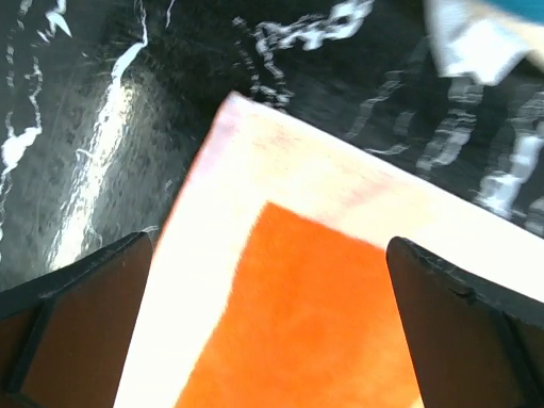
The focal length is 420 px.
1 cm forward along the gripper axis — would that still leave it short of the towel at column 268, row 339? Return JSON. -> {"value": true}
